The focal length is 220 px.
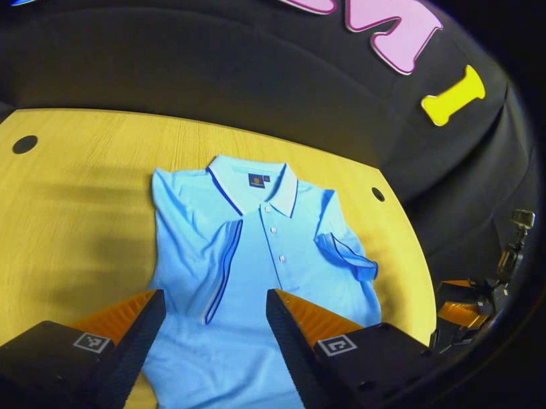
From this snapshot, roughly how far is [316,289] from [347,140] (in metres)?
0.416

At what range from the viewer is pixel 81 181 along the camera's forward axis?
0.683ft

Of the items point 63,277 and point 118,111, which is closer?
point 63,277

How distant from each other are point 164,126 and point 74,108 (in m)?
0.212

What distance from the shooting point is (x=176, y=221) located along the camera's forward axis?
0.817ft

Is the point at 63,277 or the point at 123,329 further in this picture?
the point at 63,277

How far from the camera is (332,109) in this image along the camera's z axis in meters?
0.395

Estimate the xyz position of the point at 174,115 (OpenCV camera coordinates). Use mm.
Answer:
(-186, -204, 356)

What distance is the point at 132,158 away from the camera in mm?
276

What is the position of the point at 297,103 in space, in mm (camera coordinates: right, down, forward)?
(58, -217, 370)

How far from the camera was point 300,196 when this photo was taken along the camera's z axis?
1.315 ft

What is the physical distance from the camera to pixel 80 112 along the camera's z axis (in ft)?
0.859

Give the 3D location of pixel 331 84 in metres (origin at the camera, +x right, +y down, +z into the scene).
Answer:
(0.123, -0.241, 0.324)

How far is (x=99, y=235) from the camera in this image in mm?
189

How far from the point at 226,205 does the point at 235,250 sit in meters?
0.080

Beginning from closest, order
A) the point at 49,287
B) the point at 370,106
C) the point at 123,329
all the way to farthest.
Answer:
the point at 123,329, the point at 49,287, the point at 370,106

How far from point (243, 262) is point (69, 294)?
0.721 ft

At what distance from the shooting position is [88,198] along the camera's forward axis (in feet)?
0.668

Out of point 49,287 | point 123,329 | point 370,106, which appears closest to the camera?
point 123,329

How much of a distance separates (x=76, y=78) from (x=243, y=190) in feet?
1.214

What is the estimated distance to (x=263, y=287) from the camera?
0.255 m

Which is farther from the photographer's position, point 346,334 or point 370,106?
point 370,106

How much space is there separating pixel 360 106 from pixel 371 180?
1.027ft
